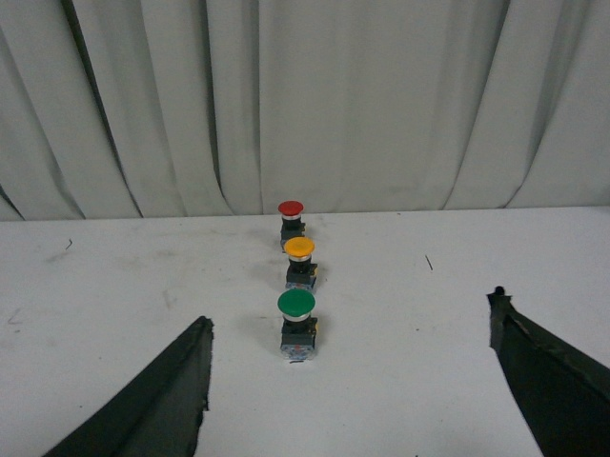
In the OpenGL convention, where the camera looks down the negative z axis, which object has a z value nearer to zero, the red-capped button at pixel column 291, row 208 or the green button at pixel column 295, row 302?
the green button
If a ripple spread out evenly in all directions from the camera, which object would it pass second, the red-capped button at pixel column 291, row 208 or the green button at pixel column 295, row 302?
the red-capped button
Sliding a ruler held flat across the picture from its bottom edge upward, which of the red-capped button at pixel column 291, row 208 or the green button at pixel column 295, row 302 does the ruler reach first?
the green button
